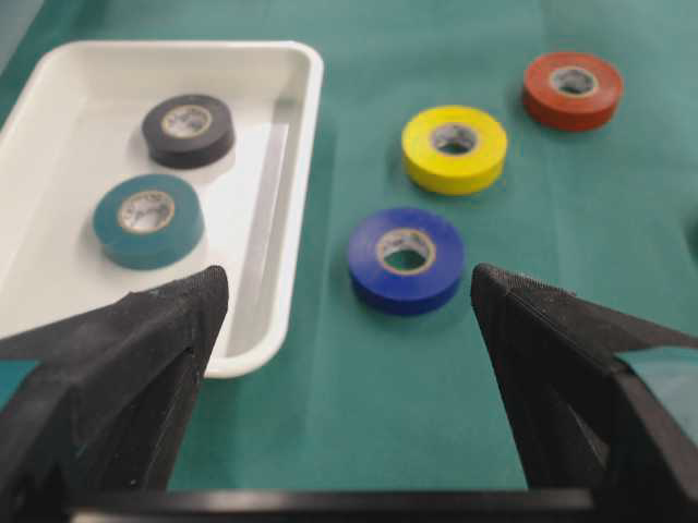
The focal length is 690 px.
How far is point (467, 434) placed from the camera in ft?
1.260

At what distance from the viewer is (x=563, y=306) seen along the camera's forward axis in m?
0.126

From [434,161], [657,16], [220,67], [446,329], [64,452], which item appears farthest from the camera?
[657,16]

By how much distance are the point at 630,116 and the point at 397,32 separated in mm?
212

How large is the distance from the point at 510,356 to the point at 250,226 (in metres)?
0.356

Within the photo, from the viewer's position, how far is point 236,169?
51.7 centimetres

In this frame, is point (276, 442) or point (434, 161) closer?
point (276, 442)

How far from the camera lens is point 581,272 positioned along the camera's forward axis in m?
0.446

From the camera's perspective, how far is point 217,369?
36.6 centimetres

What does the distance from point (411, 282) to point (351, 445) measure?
10.5 cm

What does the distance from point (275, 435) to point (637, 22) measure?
48.2cm

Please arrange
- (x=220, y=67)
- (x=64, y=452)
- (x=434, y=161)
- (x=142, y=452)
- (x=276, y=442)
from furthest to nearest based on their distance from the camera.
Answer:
1. (x=220, y=67)
2. (x=434, y=161)
3. (x=276, y=442)
4. (x=142, y=452)
5. (x=64, y=452)

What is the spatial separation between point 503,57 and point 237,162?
0.246 meters

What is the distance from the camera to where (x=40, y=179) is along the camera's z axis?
51.6 centimetres

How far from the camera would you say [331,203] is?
493 mm

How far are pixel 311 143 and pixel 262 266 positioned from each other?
3.65 inches

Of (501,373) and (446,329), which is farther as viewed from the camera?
(446,329)

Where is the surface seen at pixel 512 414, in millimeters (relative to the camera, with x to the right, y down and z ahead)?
(35, 32, 140)

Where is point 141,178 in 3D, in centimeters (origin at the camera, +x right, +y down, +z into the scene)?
(-13.8, -5.4, 48.4)

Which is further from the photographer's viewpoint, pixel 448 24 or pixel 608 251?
pixel 448 24

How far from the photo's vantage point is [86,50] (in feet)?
1.814

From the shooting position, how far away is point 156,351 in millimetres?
120

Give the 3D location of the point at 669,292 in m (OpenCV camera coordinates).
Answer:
(0.207, 0.023, 0.435)
